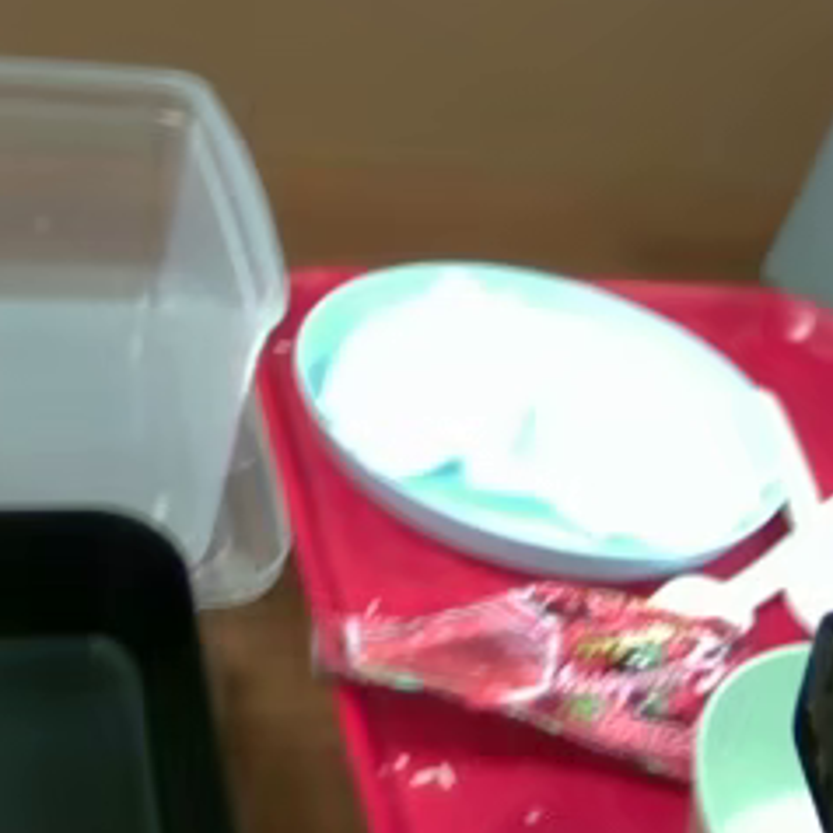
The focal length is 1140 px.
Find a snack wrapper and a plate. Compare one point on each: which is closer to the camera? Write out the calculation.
Snack wrapper: pixel (558, 663), depth ≈ 31.9 cm
Plate: pixel (540, 414), depth ≈ 44.4 cm
Comparison: 31.9 < 44.4
Closer to the camera: snack wrapper
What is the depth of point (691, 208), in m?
0.67
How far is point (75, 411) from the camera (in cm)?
41.6
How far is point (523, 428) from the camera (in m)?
0.43
